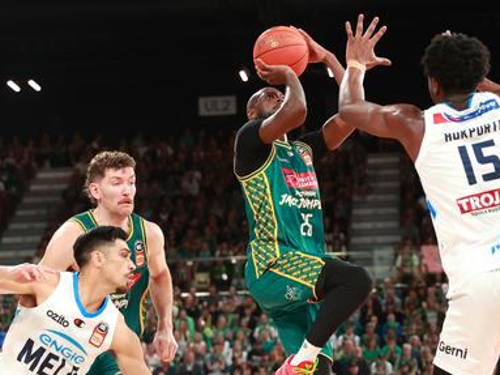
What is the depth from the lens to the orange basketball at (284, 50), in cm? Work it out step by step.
Opposite edges: (252, 53), (309, 53)
True size parallel to the image plane ≈ 31.2 cm
Size in pixels = 309 − 252 = 57 px
Focal length ≈ 1050 px
Distance from the camera = focal length × true size ÷ size in pixels = 1050 × 31.2 ÷ 57 = 574.7 cm
